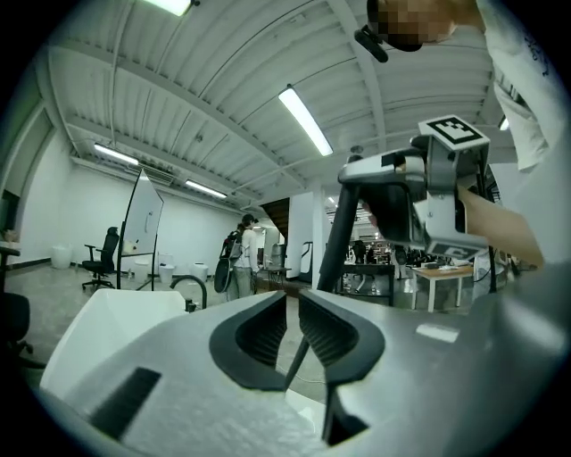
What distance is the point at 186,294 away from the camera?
2264 mm

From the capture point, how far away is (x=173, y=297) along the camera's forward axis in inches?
33.36

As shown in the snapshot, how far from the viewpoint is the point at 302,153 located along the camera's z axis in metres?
2.499

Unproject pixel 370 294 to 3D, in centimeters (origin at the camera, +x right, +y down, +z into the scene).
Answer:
(137.2, 116.5, 197.9)

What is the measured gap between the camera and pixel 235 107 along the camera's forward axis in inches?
58.43

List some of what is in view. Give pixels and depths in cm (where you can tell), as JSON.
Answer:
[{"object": "standing person", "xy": [244, 257], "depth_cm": 185.8}, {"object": "thin dark hose", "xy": [298, 356]}]

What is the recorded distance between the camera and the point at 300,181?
328.9 cm

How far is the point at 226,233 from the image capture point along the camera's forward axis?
4.973 m

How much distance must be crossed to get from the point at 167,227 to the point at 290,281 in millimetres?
4025

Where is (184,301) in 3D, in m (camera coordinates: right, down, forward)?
(-0.851, 0.600, 0.832)

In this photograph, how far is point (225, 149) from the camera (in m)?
2.349

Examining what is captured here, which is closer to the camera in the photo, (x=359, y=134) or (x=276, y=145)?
(x=359, y=134)

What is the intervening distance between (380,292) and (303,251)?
212.7 cm

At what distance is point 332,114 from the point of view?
1592mm

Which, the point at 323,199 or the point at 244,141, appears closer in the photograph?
the point at 244,141

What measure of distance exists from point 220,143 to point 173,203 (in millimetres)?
2836

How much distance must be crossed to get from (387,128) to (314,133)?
130.6 centimetres

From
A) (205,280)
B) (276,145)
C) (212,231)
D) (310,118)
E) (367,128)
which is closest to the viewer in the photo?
(310,118)
